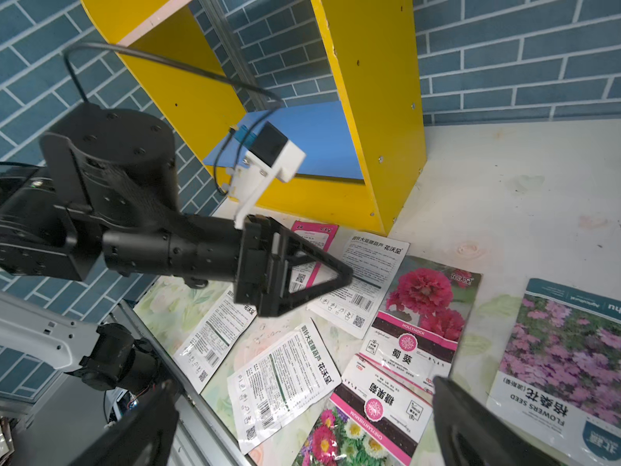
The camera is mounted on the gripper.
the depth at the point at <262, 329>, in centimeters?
47.1cm

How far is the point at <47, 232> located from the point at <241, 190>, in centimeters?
14.4cm

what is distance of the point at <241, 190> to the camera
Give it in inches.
9.3in

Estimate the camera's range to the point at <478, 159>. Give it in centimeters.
51.8cm

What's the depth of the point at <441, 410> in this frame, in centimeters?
8.9cm

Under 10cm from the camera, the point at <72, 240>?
no

